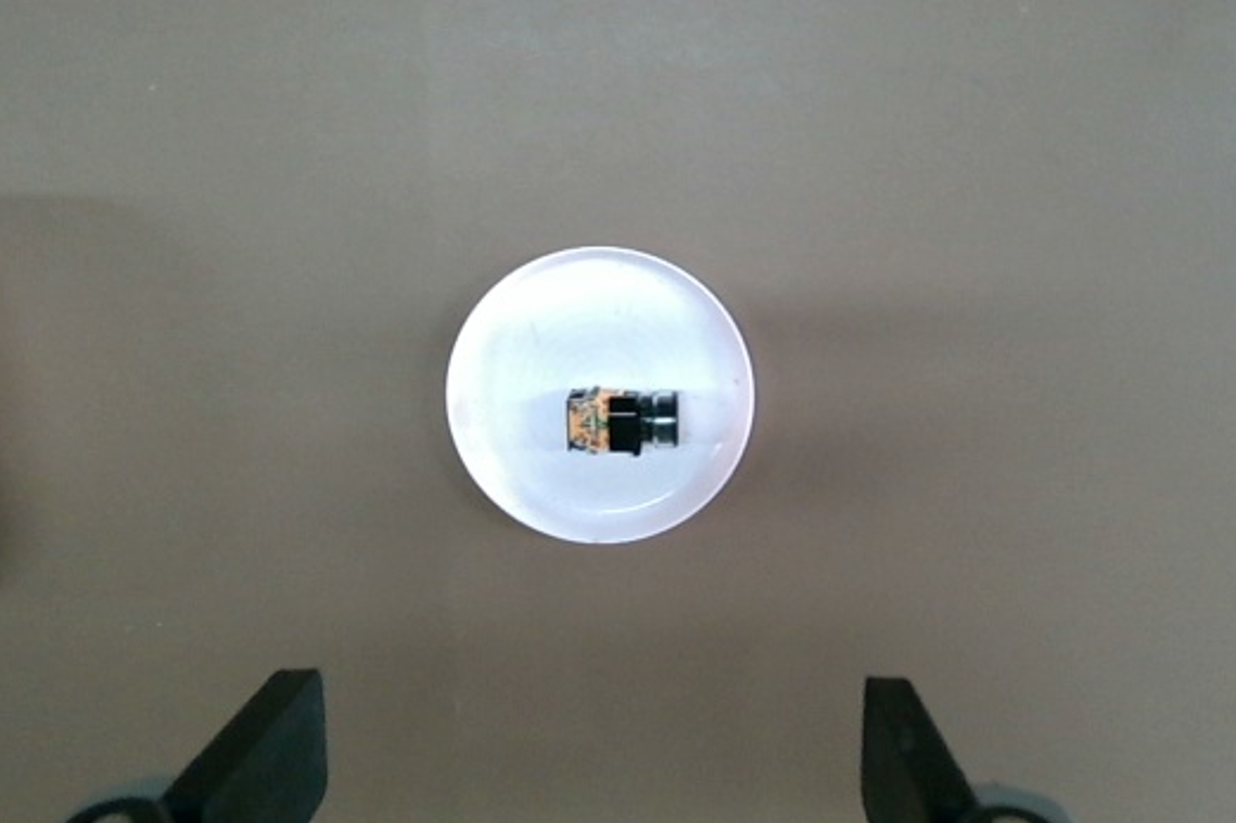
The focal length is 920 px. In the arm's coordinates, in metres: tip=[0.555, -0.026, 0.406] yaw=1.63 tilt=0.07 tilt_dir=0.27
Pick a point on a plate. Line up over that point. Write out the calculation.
Plate: at (596, 314)
Where the gripper would land: (628, 340)
Offset right in the picture ≈ -0.019 m
Offset up in the picture ≈ 0.016 m
Picture right, in the arm's axes = (cos(yaw), sin(yaw)) = (cos(1.63), sin(1.63)) = (-0.059, 0.998)
Picture up, in the arm's axes = (-sin(yaw), cos(yaw)) = (-0.998, -0.059)
Move = offset right * picture right + offset up * picture up = -0.019 * (-0.059, 0.998) + 0.016 * (-0.998, -0.059) = (-0.015, -0.020) m
Goal = tip + move = (0.555, -0.026) + (-0.015, -0.020) = (0.540, -0.046) m
Distance to move = sqrt((-0.015)^2 + (-0.020)^2) = 0.025 m
Lined up before the move (within 0.02 m)? 0.025 >= 0.02, so no
